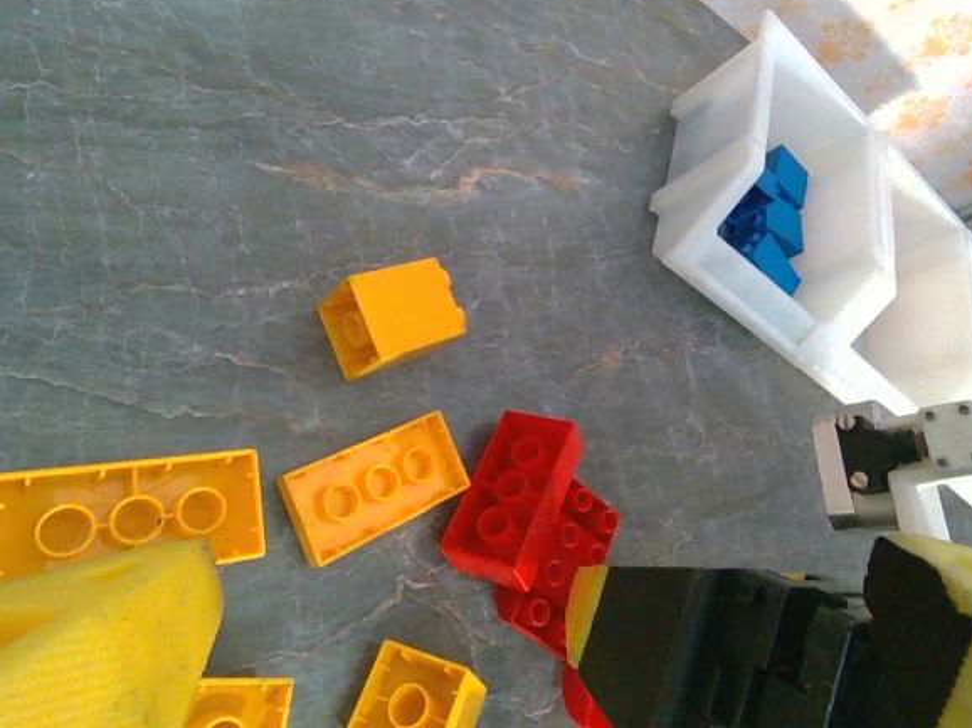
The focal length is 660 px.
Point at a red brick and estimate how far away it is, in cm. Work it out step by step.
Location: (522, 495)
Edges: (481, 578), (543, 418)
Size in the image = sqrt((543 - 481)**2 + (578 - 418)**2) = 172 px
Physical size ~ 6.5 cm
Distance from the camera = focal length * physical size / size in the image = 660 * 6.5 / 172 = 24.9 cm
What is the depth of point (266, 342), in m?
0.236
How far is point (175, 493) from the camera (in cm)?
18.9
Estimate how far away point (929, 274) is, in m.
0.494
